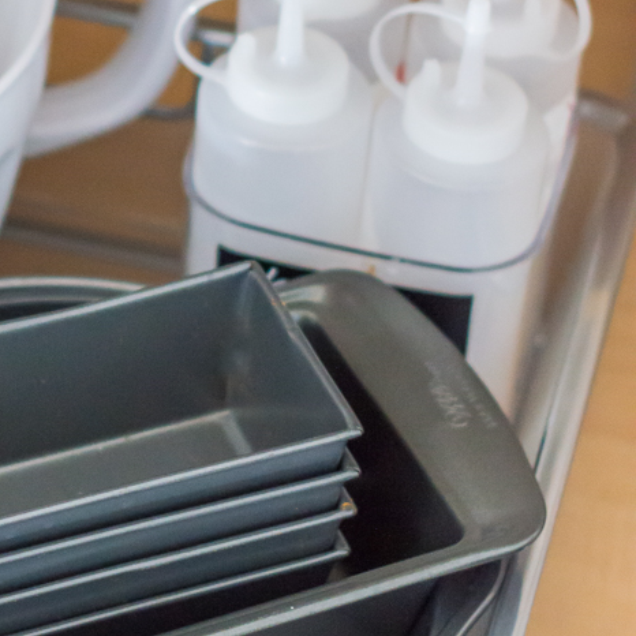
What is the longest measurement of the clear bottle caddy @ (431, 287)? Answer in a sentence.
I'd guess 12.5 cm.
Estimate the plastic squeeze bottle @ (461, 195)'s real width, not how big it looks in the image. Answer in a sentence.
It's about 6.1 cm across.
